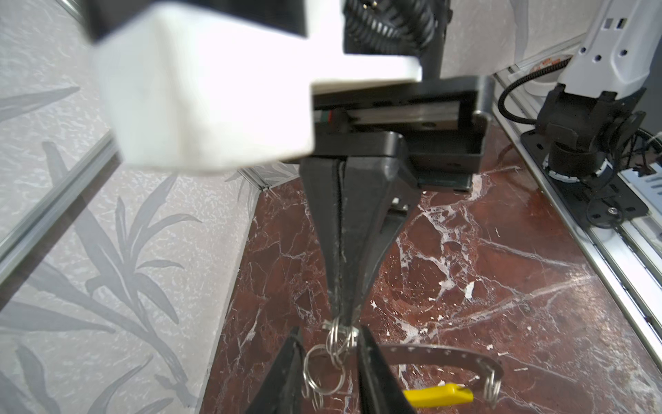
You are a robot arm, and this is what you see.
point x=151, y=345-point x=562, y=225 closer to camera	point x=562, y=225
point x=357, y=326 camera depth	12.4 cm
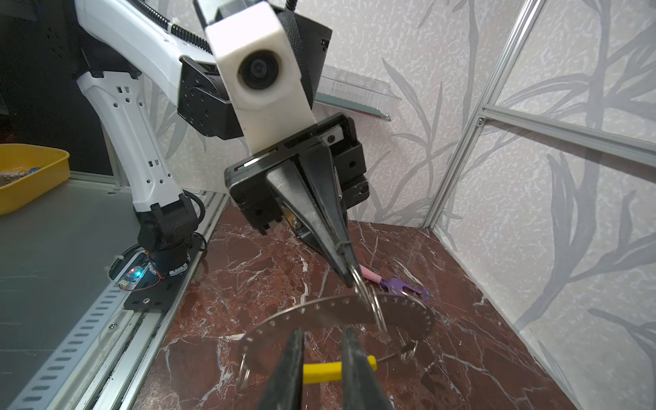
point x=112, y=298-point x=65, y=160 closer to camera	point x=112, y=298
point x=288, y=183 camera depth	14.3 cm
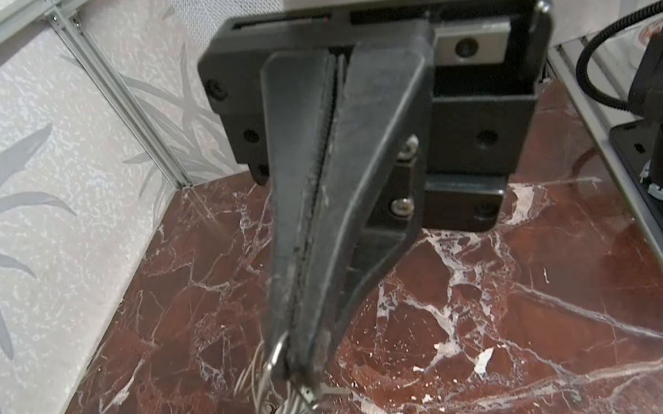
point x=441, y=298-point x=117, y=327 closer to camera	point x=441, y=298
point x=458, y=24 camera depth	11.9 cm
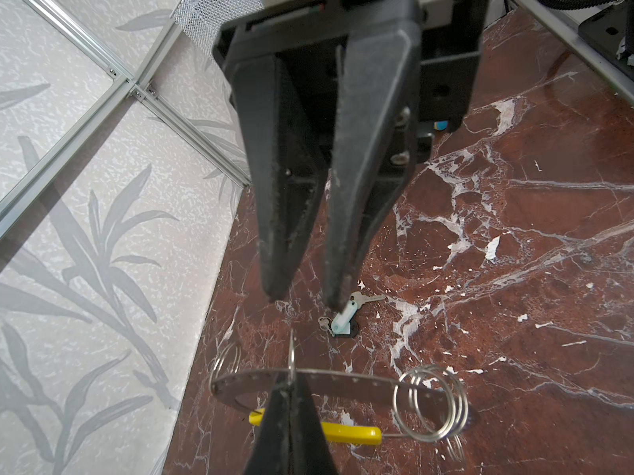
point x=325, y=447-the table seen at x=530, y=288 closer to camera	point x=325, y=447
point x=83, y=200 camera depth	49.5 cm
